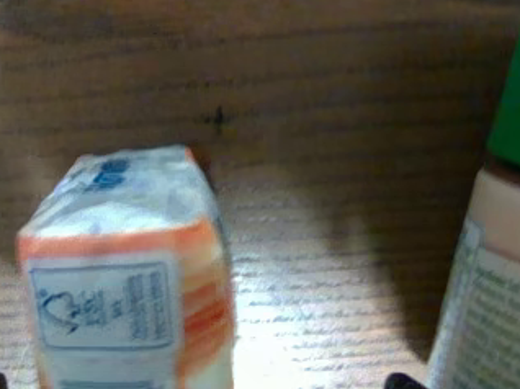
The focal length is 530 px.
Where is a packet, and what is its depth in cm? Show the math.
Location: (121, 244)
Endpoints: (36, 347), (234, 321)
Apparent span = sqrt((234 - 36)^2 + (347 - 321)^2) = 200 px
Actual span: about 2.8 cm
Distance = focal length * actual span / apparent span = 530 * 2.8 / 200 = 7.4 cm
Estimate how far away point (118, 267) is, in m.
0.068
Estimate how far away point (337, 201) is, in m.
0.114
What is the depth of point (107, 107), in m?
0.107
